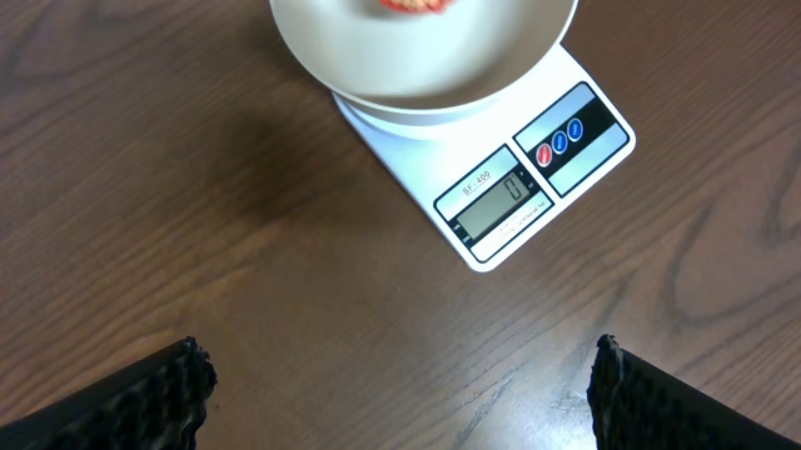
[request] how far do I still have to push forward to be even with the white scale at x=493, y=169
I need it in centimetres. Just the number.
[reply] 20.4
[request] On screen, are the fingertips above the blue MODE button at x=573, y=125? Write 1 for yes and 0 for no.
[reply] 0
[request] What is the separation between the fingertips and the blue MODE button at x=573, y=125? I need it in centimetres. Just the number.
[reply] 25.2
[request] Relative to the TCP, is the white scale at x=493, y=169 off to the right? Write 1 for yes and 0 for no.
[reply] 1
